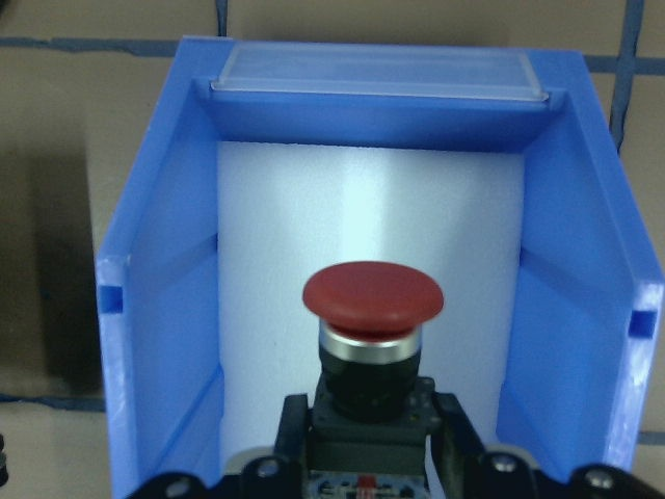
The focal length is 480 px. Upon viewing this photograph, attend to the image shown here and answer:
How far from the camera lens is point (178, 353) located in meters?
0.228

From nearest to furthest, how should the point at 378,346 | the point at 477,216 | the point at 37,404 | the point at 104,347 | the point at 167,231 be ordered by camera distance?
the point at 378,346, the point at 104,347, the point at 167,231, the point at 477,216, the point at 37,404

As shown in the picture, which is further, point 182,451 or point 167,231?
point 182,451

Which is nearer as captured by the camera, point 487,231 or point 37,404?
point 487,231

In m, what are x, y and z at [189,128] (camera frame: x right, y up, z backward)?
(-0.068, 0.056, -0.225)

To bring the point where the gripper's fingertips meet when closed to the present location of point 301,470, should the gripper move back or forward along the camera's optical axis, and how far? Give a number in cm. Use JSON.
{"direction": "back", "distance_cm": 4.7}

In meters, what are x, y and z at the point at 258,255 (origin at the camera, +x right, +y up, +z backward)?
(-0.044, -0.003, -0.279)

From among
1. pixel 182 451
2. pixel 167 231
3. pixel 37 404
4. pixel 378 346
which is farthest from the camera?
pixel 37 404

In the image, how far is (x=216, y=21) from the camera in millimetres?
288

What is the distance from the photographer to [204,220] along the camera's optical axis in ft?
0.830

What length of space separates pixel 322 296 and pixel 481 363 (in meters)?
0.179

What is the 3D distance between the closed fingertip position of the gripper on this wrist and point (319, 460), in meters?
0.027

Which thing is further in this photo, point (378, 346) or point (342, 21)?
point (342, 21)

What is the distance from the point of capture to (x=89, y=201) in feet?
1.025

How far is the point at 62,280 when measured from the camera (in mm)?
323

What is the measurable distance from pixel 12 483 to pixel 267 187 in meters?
0.303

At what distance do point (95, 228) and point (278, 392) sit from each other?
16.0 cm

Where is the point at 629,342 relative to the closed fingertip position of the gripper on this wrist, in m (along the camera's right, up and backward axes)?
(0.094, 0.024, -0.013)

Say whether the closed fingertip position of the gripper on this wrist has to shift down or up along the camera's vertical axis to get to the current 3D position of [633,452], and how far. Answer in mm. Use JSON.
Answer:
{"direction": "down", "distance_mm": 19}

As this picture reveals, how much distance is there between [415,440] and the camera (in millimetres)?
135

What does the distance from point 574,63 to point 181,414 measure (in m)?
0.256

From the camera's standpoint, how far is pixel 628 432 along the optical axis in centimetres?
17.9

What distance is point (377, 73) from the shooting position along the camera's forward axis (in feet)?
0.757

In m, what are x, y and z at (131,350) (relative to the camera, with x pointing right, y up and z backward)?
(-0.077, -0.038, -0.182)

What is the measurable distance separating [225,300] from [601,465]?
21.5cm

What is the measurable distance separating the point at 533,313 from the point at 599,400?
0.070 metres

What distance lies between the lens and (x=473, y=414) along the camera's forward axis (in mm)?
294
